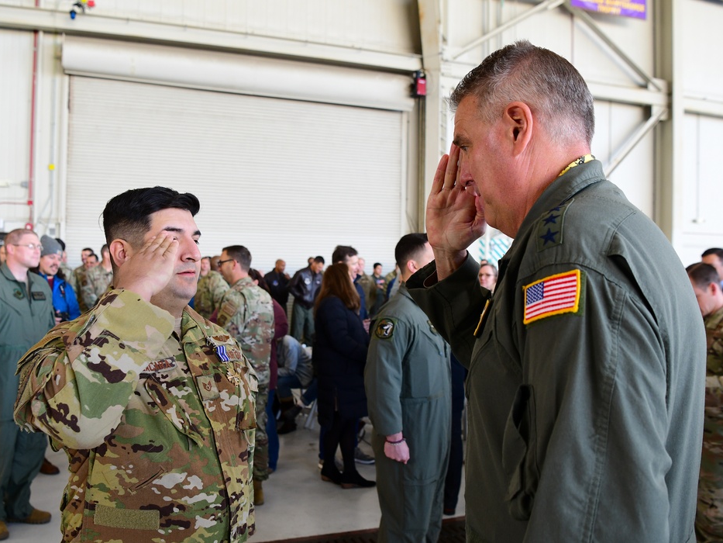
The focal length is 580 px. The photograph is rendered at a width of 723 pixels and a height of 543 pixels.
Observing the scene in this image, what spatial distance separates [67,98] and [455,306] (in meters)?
8.92

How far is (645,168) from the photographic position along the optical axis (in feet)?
38.5

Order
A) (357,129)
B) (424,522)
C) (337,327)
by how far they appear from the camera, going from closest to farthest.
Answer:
(424,522), (337,327), (357,129)

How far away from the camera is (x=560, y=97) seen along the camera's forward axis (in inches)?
42.5

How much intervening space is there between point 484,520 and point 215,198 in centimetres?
898

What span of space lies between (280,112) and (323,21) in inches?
65.7

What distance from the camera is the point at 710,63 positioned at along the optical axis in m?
12.1

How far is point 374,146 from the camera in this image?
10.3 metres

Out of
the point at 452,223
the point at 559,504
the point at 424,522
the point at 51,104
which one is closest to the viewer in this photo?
the point at 559,504

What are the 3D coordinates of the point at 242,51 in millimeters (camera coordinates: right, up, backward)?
(-1900, 3501, -9204)

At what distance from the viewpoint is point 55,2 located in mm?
8334

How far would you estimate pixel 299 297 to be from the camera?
8.52 meters

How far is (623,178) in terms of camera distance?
11514 millimetres

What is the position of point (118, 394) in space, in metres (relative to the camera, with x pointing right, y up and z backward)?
(-0.59, -0.30, -1.40)

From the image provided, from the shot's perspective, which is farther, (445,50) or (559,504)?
(445,50)

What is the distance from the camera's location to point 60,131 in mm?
8654

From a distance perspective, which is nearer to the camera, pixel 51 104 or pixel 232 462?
pixel 232 462

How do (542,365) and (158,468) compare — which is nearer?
(542,365)

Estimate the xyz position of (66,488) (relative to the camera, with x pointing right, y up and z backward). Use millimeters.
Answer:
(-850, -624, -1666)

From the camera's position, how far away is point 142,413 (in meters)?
1.58

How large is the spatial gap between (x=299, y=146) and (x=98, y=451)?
8.79 metres

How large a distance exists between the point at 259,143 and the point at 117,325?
8670mm

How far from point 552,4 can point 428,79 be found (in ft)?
9.78
